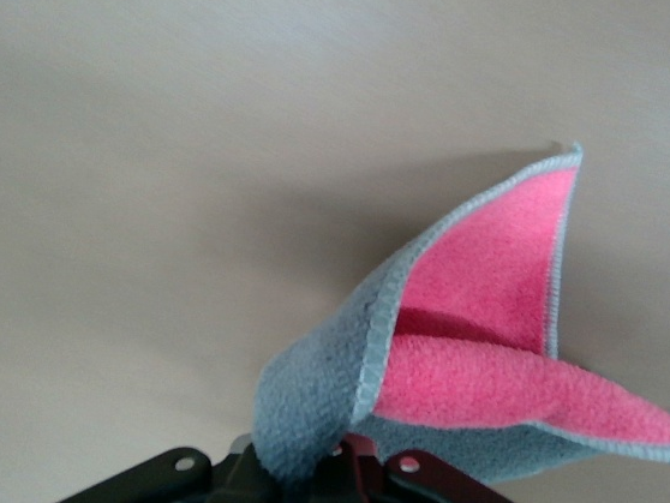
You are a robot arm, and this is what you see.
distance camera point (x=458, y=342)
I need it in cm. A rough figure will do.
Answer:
Roughly 18 cm.
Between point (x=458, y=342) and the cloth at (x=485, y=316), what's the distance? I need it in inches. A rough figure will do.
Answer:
approx 1 in
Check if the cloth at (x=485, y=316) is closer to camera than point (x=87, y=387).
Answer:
Yes
